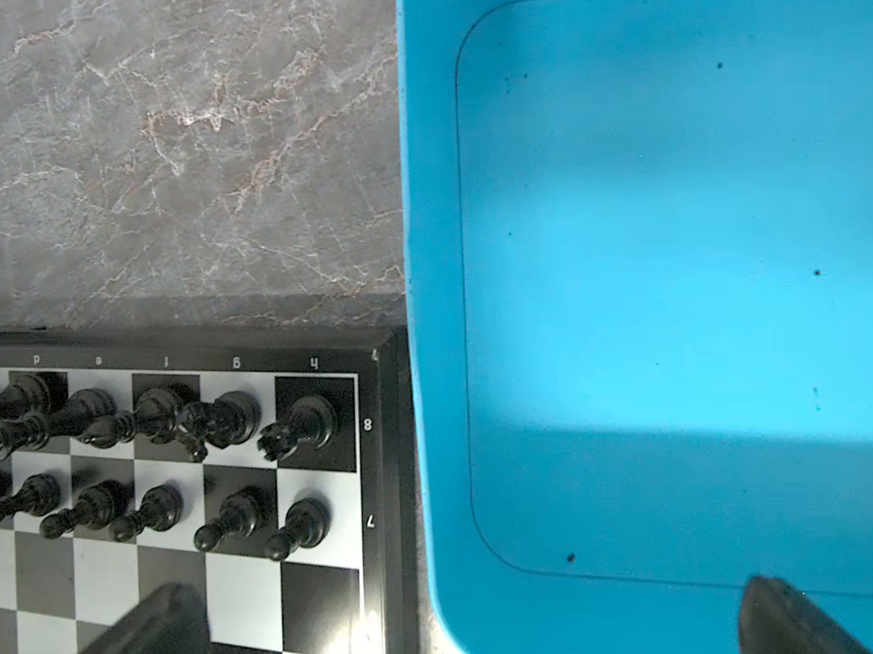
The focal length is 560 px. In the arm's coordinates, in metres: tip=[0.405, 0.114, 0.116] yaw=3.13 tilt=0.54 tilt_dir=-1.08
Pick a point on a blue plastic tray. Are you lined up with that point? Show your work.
Blue plastic tray: at (847, 102)
Going straight down, the gripper lands at: (547, 449)
Error right in the picture ≈ 0.091 m
Error up in the picture ≈ 0.103 m
Picture right, in the arm's axes = (cos(yaw), sin(yaw)) = (cos(3.13), sin(3.13)) = (-1.000, 0.012)
Picture up, in the arm's axes = (-sin(yaw), cos(yaw)) = (-0.012, -1.000)
Move = error right × picture right + error up × picture up = 0.091 × (-1.000, 0.012) + 0.103 × (-0.012, -1.000) = (-0.092, -0.102) m
New position = tip + move = (0.405, 0.114) + (-0.092, -0.102) = (0.313, 0.012) m
Length of the move = √((-0.092)² + (-0.102)²) = 0.137 m
Lined up (within 0.02 m)? 0.137 ≥ 0.02, so no
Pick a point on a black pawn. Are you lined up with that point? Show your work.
Black pawn: at (301, 533)
Going straight down, the gripper lands at: (547, 449)
Error right in the picture ≈ -0.079 m
Error up in the picture ≈ -0.026 m
Picture right, in the arm's axes = (cos(yaw), sin(yaw)) = (cos(3.13), sin(3.13)) = (-1.000, 0.012)
Picture up, in the arm's axes = (-sin(yaw), cos(yaw)) = (-0.012, -1.000)
Move = error right × picture right + error up × picture up = -0.079 × (-1.000, 0.012) + (-0.026) × (-0.012, -1.000) = (0.079, 0.025) m
New position = tip + move = (0.405, 0.114) + (0.079, 0.025) = (0.484, 0.139) m
Length of the move = √(0.079² + 0.025²) = 0.083 m
Lined up (within 0.02 m)? 0.083 ≥ 0.02, so no
